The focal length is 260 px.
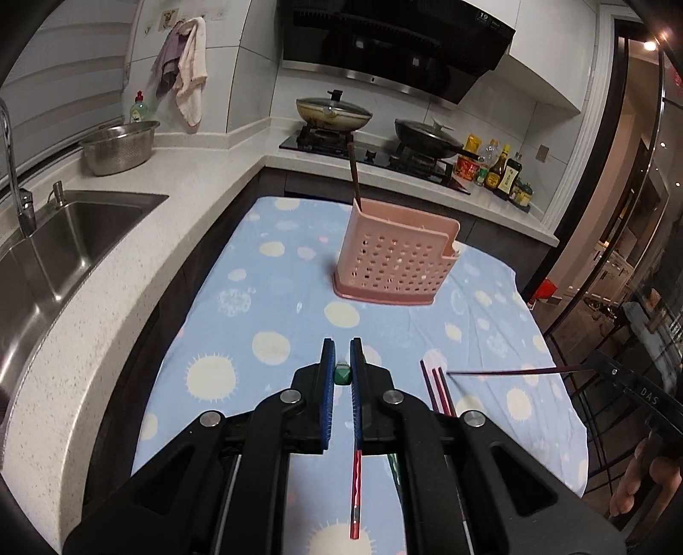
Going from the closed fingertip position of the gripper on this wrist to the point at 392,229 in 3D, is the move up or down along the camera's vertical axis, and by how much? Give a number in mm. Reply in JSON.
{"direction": "up", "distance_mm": 97}

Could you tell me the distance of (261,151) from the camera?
29.81 inches

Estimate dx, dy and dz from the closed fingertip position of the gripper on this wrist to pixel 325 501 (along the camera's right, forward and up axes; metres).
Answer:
(-0.016, 0.056, -0.184)

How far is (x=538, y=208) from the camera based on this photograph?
1.068 m

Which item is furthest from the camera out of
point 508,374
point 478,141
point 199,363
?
point 478,141

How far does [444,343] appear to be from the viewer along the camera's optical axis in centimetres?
38.8

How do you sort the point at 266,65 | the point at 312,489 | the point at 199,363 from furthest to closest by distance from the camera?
the point at 266,65 > the point at 199,363 > the point at 312,489

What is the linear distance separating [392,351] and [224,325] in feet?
0.765

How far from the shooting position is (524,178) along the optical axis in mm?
1178

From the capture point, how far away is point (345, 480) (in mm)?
208

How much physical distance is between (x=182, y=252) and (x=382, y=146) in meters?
1.200

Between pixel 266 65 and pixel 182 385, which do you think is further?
pixel 266 65

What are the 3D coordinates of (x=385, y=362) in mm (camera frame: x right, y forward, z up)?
(58, 338, -115)

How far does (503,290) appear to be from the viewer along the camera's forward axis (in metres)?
0.561

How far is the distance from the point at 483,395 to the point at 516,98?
1602 mm

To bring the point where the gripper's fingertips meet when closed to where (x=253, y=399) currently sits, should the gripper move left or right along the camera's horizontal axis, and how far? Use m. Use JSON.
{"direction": "left", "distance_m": 0.098}

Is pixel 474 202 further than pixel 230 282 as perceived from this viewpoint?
Yes

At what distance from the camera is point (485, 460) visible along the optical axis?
42 mm

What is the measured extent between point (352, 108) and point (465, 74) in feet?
1.943

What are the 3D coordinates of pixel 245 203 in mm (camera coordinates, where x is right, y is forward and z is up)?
(-270, 682, 206)

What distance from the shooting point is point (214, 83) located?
0.576 m

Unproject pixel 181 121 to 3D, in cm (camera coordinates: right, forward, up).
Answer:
(-53.3, 63.6, 51.5)

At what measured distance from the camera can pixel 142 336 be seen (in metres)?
0.254

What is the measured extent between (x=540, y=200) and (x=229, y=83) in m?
1.477

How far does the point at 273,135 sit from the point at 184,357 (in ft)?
3.336

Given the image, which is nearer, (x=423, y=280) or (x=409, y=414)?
(x=409, y=414)

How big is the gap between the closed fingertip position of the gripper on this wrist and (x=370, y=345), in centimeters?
23.7
